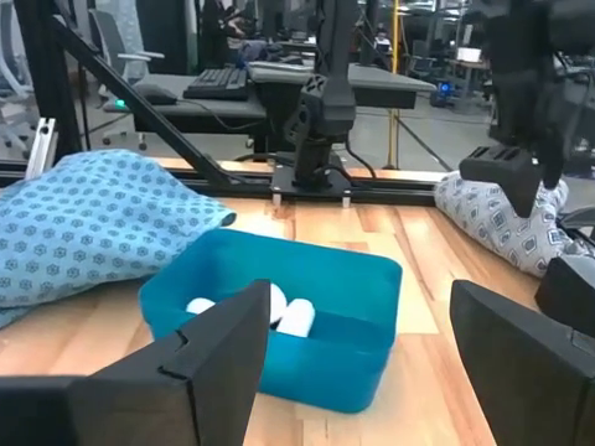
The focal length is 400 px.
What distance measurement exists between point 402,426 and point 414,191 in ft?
1.459

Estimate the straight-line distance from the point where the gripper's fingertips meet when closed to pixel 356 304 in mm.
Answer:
273

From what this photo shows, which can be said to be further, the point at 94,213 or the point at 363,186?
the point at 363,186

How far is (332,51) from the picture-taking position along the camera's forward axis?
1.747ft

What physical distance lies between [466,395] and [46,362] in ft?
1.070

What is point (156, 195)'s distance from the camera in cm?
45.1

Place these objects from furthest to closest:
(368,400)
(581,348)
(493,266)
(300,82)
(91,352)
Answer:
(300,82) → (493,266) → (91,352) → (368,400) → (581,348)

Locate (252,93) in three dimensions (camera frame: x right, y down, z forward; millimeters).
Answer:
(-116, -340, 1069)

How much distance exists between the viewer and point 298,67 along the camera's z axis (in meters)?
0.993

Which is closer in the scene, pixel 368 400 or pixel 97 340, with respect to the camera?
pixel 368 400

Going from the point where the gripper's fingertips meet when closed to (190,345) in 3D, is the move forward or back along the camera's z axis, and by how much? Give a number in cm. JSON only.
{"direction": "back", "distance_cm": 3.9}

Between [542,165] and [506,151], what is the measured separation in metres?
0.046

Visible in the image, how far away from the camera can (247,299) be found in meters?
0.090

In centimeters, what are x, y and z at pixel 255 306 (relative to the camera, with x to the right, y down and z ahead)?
(-0.9, 1.8, 8.7)

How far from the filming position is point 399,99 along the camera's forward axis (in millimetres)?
996

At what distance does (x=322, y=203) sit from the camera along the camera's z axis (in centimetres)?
63.2

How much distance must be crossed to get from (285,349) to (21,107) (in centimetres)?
411.1

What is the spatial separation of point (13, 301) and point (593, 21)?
0.507 m

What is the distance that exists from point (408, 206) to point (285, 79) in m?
0.464

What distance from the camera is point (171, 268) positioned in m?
0.330

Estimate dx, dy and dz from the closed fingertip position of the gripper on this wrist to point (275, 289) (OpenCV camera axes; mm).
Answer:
(-38, 39, 245)

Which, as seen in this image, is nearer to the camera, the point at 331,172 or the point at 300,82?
the point at 331,172

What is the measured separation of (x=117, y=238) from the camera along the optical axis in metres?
0.368

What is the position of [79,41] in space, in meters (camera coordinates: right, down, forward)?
(-0.280, -0.236, 0.543)

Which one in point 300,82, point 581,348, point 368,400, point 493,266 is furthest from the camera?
point 300,82

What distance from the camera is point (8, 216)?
1.175 ft

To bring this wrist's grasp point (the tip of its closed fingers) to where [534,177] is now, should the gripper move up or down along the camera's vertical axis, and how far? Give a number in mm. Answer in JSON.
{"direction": "up", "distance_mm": 62}
